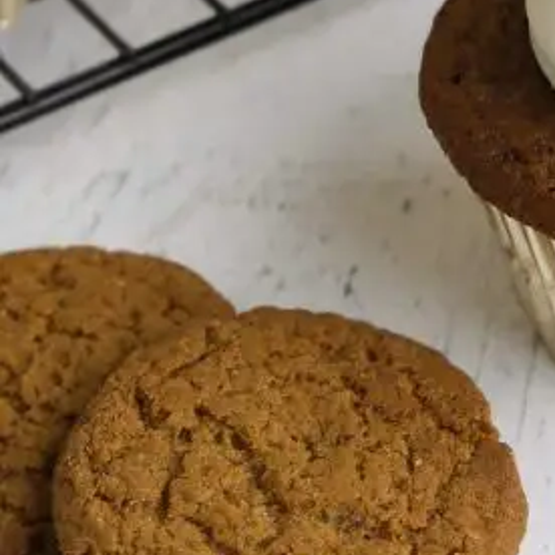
Question: How far away does the golden brown cookie at <288, 499> sit from the point where this was shot? [centimetres]
Answer: 44 centimeters

